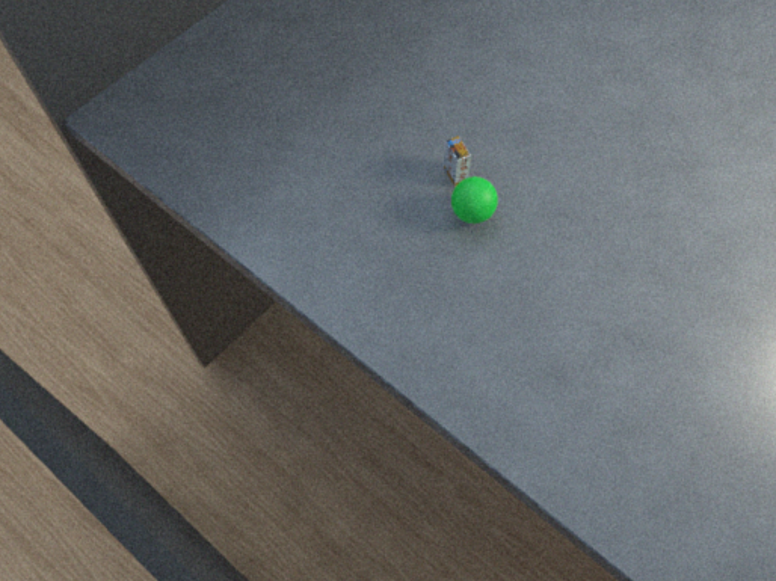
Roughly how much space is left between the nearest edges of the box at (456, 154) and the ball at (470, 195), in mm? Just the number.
17
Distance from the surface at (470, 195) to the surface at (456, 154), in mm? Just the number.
61
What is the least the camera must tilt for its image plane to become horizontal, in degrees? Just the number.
29
